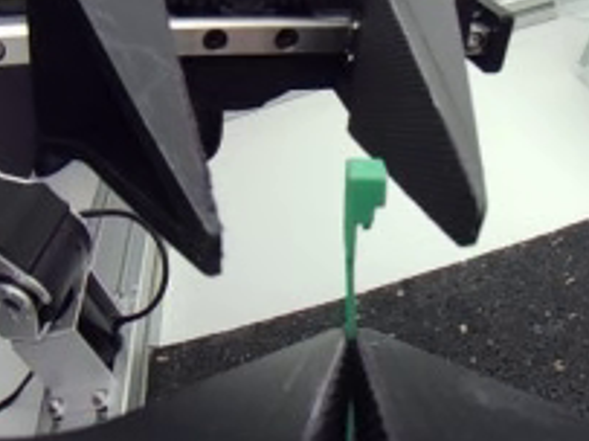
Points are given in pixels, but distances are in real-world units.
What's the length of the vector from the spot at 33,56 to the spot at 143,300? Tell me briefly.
Roughly 396 mm.
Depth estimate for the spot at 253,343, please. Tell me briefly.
Looks like 478 mm.
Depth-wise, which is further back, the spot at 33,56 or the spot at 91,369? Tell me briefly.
The spot at 91,369, I'd say.
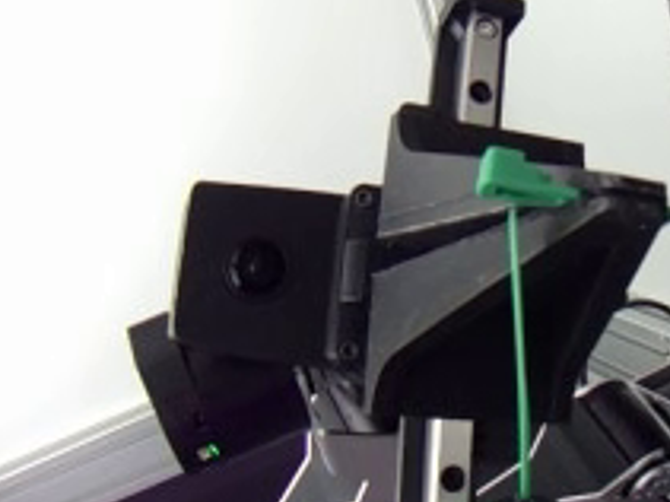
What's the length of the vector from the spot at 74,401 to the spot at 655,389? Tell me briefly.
Roughly 608 mm.
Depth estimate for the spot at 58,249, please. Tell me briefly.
Looks like 744 mm.
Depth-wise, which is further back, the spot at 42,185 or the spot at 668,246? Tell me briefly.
The spot at 42,185, I'd say.
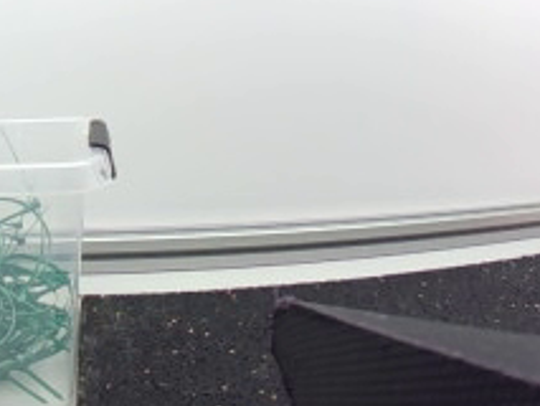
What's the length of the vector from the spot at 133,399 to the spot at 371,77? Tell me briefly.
Roughly 467 mm.
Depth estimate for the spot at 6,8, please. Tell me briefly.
Looks like 523 mm.
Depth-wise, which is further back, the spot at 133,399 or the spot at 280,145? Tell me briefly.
The spot at 280,145, I'd say.
